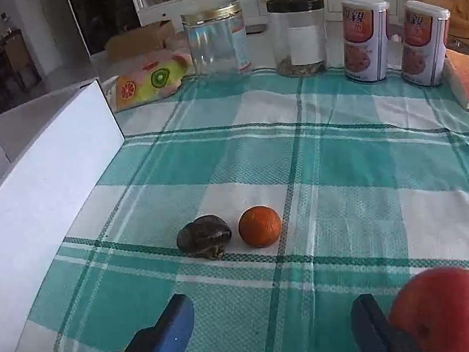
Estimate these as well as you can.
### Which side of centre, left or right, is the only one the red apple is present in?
right

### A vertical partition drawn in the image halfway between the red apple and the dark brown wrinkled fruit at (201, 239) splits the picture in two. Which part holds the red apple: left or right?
right

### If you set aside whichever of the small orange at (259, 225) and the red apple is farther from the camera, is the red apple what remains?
yes

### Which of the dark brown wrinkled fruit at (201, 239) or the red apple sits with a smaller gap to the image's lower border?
the red apple

